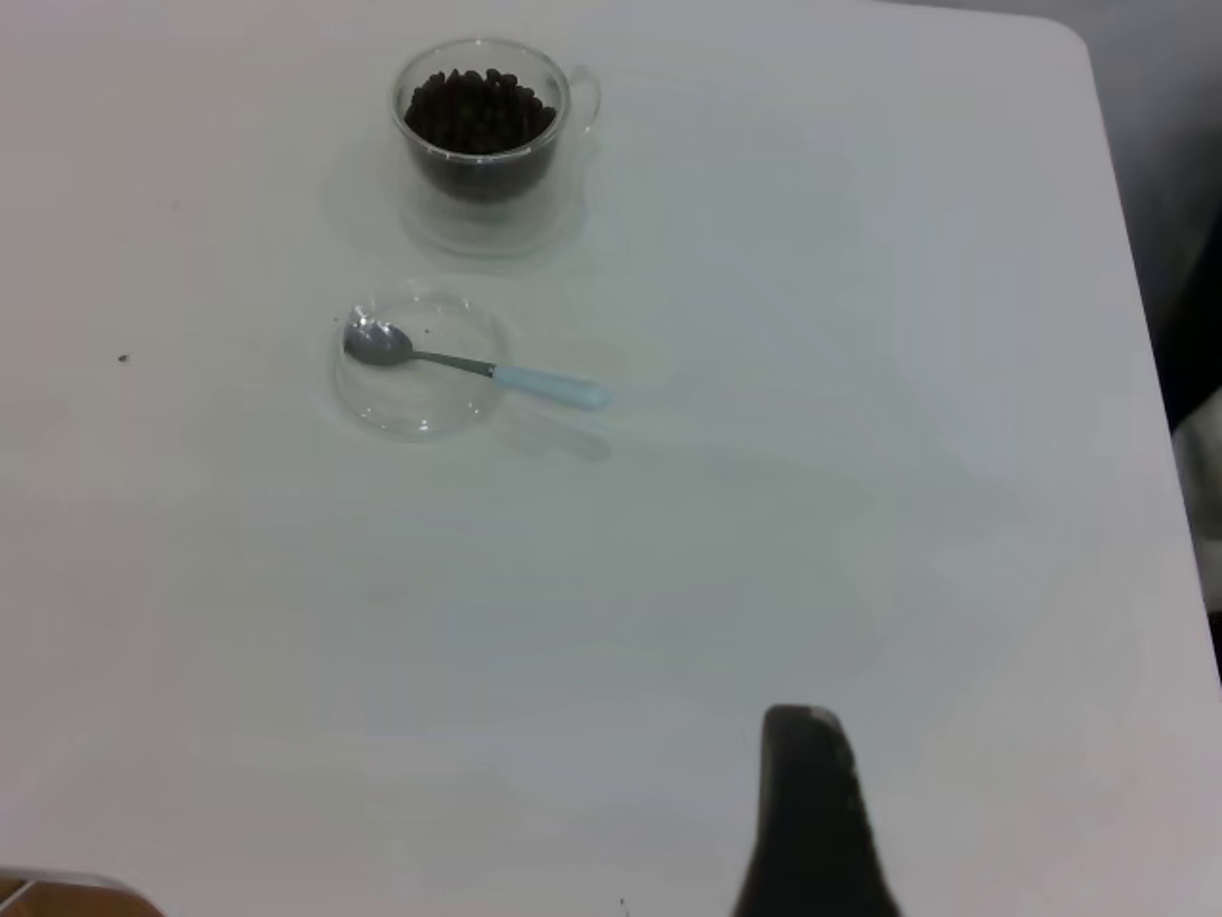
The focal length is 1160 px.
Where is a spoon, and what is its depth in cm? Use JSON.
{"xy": [371, 342], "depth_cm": 56.3}
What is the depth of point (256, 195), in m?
0.609
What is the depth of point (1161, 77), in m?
0.864
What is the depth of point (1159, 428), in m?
0.560
